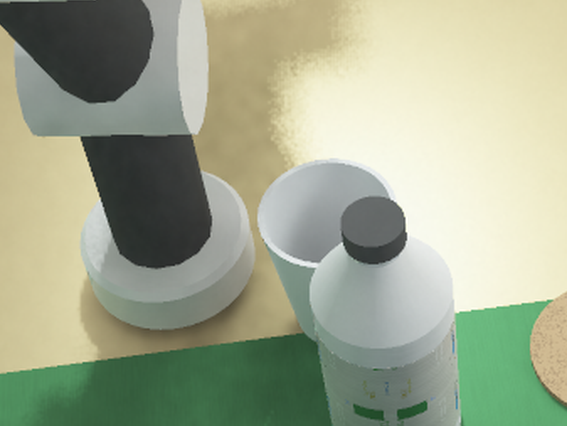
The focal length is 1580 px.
At what distance from the camera does the spot at pixel [90, 223] appear?
A: 52.9 cm
B: 93.5 cm
C: 165.3 cm
Answer:
B
What's the z-distance of the bottle at [387, 340] from the camera?
A: 126.7 cm
B: 44.0 cm
C: 74.6 cm
D: 25.9 cm
Answer:
C
Which is further into the scene, the spot at pixel [197, 186] or the spot at pixel [244, 115]?
A: the spot at pixel [197, 186]
B: the spot at pixel [244, 115]
Answer:
B
